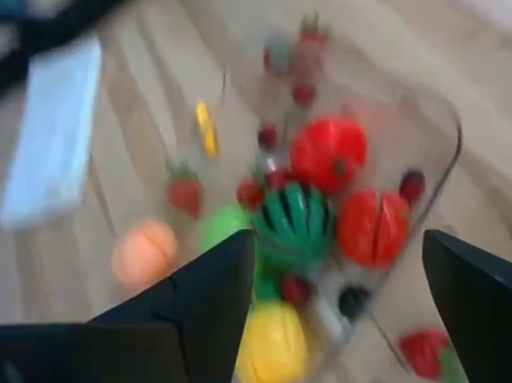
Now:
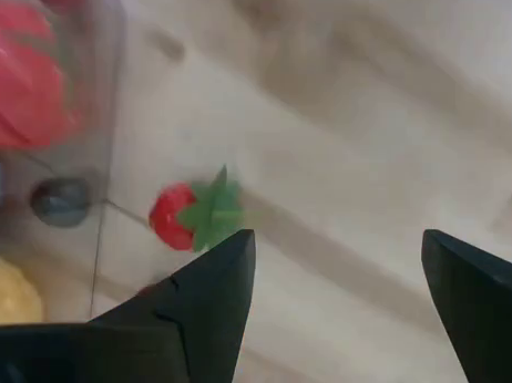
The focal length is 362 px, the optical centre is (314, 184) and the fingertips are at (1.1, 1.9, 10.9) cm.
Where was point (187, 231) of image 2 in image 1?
[436, 366]
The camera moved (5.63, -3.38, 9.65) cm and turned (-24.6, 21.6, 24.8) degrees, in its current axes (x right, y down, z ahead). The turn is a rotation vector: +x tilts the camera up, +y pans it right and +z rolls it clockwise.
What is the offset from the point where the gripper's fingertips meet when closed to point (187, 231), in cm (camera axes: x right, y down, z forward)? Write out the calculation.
In image 1: (436, 366)
Lens distortion: small
With the camera's turn undone = (436, 366) rotated by (24.6, -21.6, -24.8) degrees = (317, 165)
Shift in x = 317 − 187 = 130 px
Pixels from centre = 317 − 314 = 3 px
Depth = (focal length × move right − pixels from centre × move ahead) / shift = (362 × 5.63 − 3 × 9.65) / 130 = (2038.06 − 28.95) / 130 = 2009.11 / 130 = 15.5 cm
Right of the camera = (x − centre x) × depth / focal length = (187 − 314) × 15.5 / 362 = -5.4 cm
Down from the camera = (y − centre y) × depth / focal length = (231 − 184) × 15.5 / 362 = 2.0 cm
From the fingertips = (right, down, depth) − fingertips = (-5.4, 2.0, 15.5) − (1.1, 1.9, 10.9) = (-6.5, 0.1, 4.6) cm
Is that point where the fingertips would close? no
